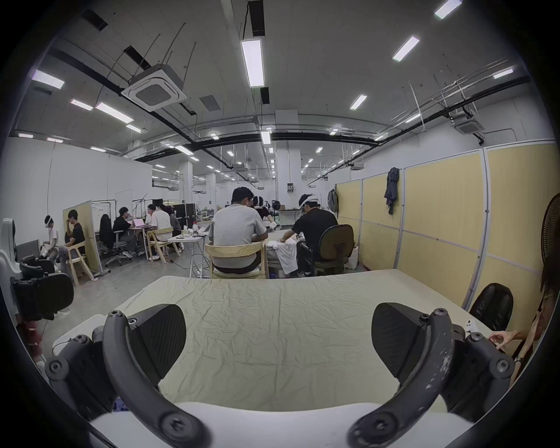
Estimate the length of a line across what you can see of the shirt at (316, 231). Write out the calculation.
Real size ≈ 43.0 cm
Endpoints: (305, 242), (334, 216)
Size in pixels = √((334 - 305)² + (242 - 216)²) = 39 px
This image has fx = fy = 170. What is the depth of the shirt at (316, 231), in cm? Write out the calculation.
Depth = focal length · real size / size in pixels = 170 · 43.0 / 39 = 187.4 cm
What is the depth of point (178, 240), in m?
1.619
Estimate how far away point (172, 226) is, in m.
3.354
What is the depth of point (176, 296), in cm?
87.1
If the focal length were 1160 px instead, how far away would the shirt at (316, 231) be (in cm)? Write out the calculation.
Depth = focal length · real size / size in pixels = 1160 · 43.0 / 39 = 1279.0 cm
